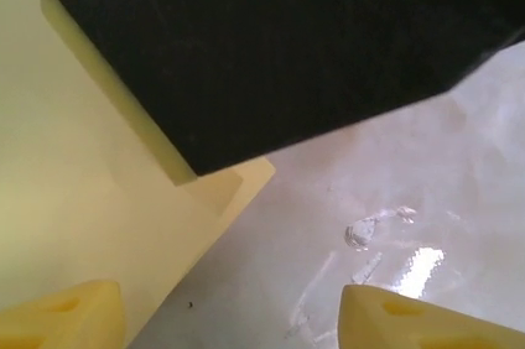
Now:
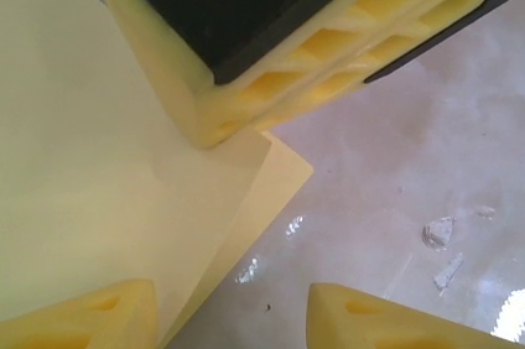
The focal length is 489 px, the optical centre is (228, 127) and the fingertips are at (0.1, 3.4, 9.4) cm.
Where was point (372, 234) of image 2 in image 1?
[298, 233]
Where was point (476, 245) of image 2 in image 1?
[394, 246]
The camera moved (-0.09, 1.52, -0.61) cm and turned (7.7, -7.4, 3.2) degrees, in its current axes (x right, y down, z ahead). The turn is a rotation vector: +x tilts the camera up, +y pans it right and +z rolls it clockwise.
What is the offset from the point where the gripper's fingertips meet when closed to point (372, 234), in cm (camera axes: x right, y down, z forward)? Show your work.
Same point in image 1: (298, 233)
Lens distortion: small
Corrected for the turn = (298, 233) rotated by (-7.7, 7.4, -3.2) degrees = (376, 302)
Shift in y = 302 - 234 = 68 px
Pixels from centre = 302 - 127 = 175 px
Depth = (focal length × move down - pixels from centre × move ahead) / shift = (489 × 1.52 - 175 × (-0.61)) / 68 = (743.28 - (-106.75)) / 68 = 850.03 / 68 = 12.5 cm
Right of the camera = (x - centre x) × depth / focal length = (372 - 228) × 12.5 / 489 = 3.7 cm
Down from the camera = (y - centre y) × depth / focal length = (234 - 127) × 12.5 / 489 = 2.7 cm
Offset = (right, down, depth) - fingertips = (3.7, 2.7, 12.5) - (0.1, 3.4, 9.4) = (3.6, -0.7, 3.1) cm
Is that point where the fingertips would close? no
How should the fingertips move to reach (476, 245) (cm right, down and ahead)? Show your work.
Same point in image 1: (394, 246)
Lens distortion: small
Corrected for the turn = (394, 246) rotated by (-7.7, 7.4, -3.2) degrees = (487, 315)
Shift in y = 315 - 245 = 70 px
Pixels from centre = 315 - 127 = 188 px
Depth = (focal length × move down - pixels from centre × move ahead) / shift = (489 × 1.52 - 188 × (-0.61)) / 70 = (743.28 - (-114.68)) / 70 = 857.96 / 70 = 12.3 cm
Right of the camera = (x - centre x) × depth / focal length = (476 - 228) × 12.3 / 489 = 6.2 cm
Down from the camera = (y - centre y) × depth / focal length = (245 - 127) × 12.3 / 489 = 3.0 cm
Offset = (right, down, depth) - fingertips = (6.2, 3.0, 12.3) - (0.1, 3.4, 9.4) = (6.1, -0.4, 2.9) cm
Is that point where the fingertips would close? no
